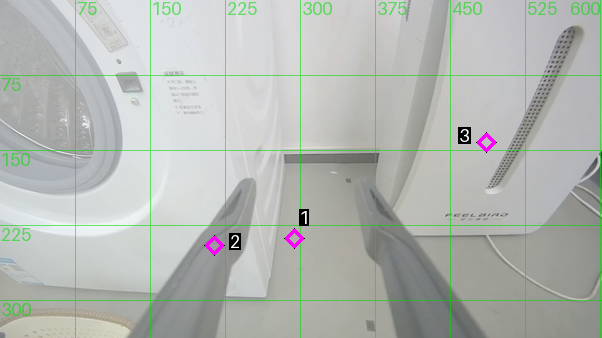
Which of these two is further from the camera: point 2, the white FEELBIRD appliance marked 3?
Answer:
The more distant is the white FEELBIRD appliance marked 3.
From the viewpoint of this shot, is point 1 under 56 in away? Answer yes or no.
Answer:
yes
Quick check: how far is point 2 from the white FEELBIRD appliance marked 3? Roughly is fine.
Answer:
That's roughly 21 in.
